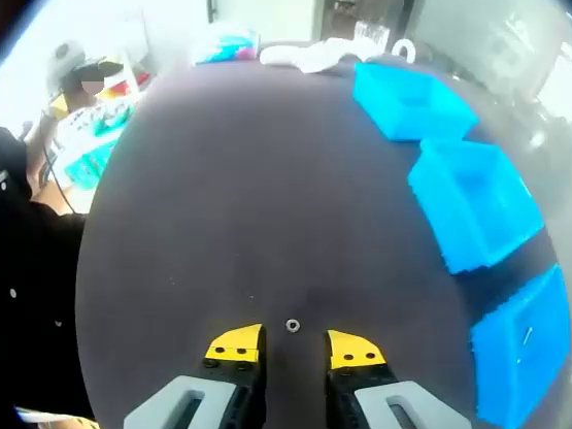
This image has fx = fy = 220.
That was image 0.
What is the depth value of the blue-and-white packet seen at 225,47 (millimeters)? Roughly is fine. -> 327
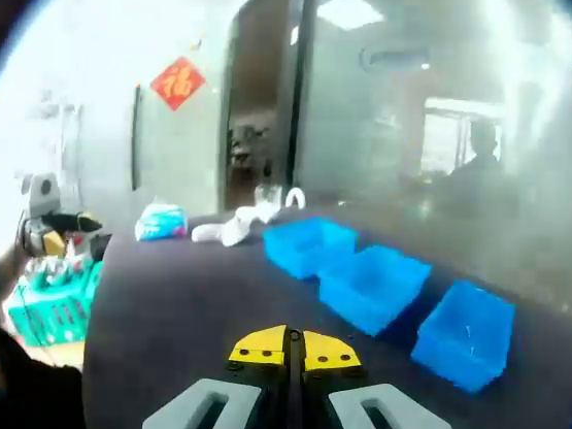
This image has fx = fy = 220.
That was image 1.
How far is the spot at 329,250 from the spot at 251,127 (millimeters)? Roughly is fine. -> 1179
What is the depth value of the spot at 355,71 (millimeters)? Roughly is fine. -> 575
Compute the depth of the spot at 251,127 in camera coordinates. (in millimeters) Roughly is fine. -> 1337
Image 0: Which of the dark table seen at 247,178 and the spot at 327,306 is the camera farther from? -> dark table seen at 247,178
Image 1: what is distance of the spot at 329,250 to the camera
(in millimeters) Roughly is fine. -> 390
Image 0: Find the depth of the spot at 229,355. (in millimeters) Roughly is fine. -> 75
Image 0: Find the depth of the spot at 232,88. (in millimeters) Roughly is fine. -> 286
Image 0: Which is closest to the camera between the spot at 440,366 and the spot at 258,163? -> spot at 440,366
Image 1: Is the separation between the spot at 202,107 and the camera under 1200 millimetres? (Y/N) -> N
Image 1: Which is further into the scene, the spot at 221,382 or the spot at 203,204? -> spot at 203,204
